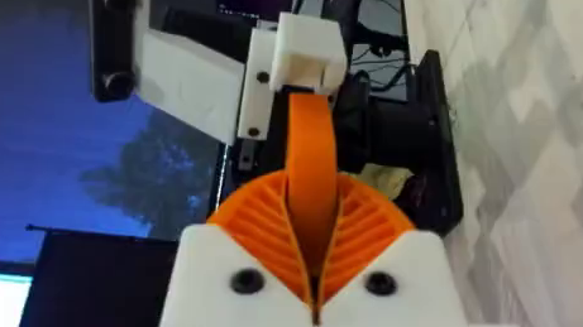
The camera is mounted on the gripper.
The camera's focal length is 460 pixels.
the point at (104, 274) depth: 182 centimetres
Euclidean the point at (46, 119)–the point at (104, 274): 123 centimetres
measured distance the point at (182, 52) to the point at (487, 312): 29 centimetres
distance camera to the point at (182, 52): 32 centimetres
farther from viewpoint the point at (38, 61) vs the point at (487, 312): The point at (38, 61)
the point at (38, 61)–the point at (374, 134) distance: 284 centimetres
